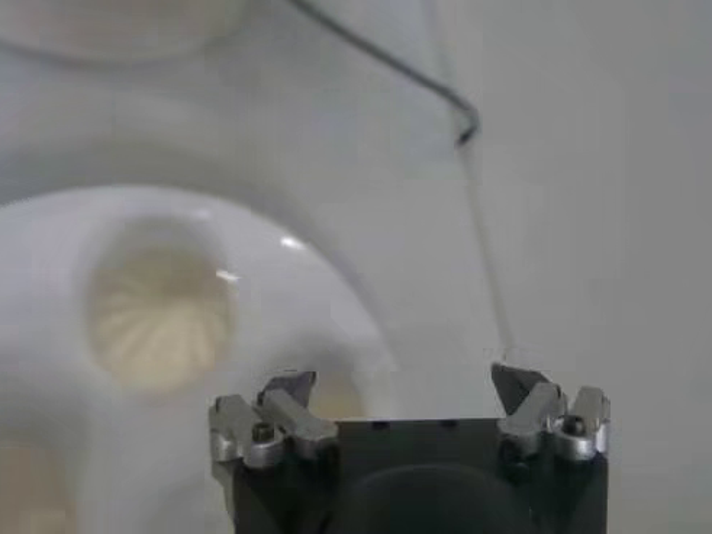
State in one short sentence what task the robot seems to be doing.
The gripper seems to be picking up or placing buns on a white plate.

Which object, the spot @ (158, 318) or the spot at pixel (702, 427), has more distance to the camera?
the spot at pixel (702, 427)

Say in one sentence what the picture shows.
The picture shows an open two-jawed gripper beside a white plate of pale bun-like food on a light surface.

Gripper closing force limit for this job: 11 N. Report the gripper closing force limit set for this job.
11 N

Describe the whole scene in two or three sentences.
A white plate holding pale, bun-like items, one with a pleated top, sits on a light grey-white surface. A dark gripper with two silver-grey jaws reaches in from the bottom edge. A thin dark cable or rod and part of another pale rounded object are visible near the top.

